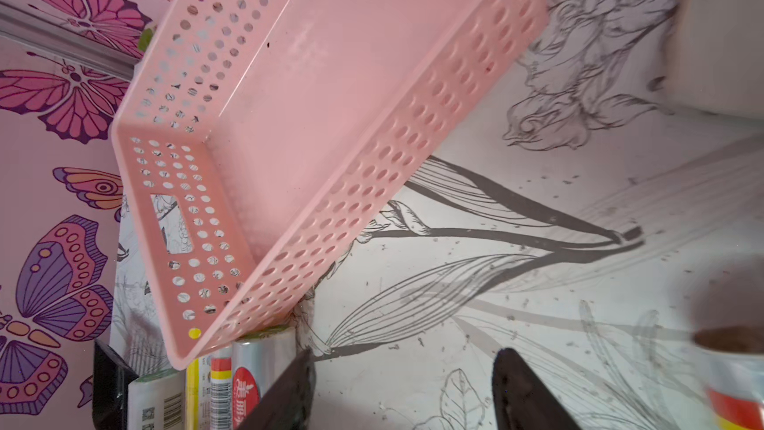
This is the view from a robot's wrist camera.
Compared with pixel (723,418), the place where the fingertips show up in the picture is higher.
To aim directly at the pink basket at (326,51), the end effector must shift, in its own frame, up.
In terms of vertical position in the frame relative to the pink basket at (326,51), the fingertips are further down.
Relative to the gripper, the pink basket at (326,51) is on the left.
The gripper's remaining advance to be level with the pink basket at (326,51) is 9.8in.
